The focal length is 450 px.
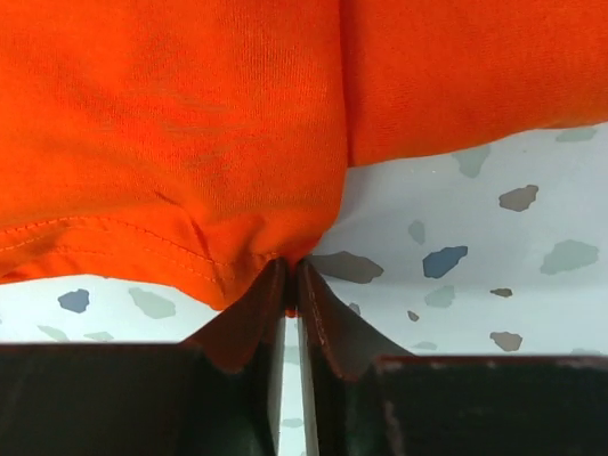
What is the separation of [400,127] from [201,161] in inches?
1.96

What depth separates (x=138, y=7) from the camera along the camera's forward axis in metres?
0.094

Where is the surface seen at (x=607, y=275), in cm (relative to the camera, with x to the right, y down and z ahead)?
(8.8, 1.4, 13.0)

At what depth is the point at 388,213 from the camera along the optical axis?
0.437 feet

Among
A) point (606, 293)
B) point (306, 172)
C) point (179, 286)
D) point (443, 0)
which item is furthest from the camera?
point (179, 286)

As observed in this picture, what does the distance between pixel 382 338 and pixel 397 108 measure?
0.166 feet

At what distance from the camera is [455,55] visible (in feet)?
0.308

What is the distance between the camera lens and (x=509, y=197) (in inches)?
4.83

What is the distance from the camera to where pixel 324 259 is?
148 mm

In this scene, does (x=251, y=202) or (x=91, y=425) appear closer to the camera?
(x=91, y=425)

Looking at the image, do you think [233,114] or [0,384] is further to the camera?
[233,114]

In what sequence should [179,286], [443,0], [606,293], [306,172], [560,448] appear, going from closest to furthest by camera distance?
[560,448], [443,0], [306,172], [606,293], [179,286]

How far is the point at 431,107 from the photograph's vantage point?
0.100 meters

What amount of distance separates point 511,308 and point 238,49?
4.47 inches

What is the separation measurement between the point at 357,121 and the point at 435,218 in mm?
43

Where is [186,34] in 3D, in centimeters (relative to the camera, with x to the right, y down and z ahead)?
(-2.6, -4.2, 9.6)

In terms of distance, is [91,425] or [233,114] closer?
[91,425]

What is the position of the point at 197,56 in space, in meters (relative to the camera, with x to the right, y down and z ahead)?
(-0.024, -0.038, 0.098)

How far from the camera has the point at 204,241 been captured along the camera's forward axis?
0.457 ft

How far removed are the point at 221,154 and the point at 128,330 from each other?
0.115 metres

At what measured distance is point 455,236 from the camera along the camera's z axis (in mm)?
133

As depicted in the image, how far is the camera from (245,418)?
6.2 cm

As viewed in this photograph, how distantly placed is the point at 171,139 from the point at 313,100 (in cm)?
3.8
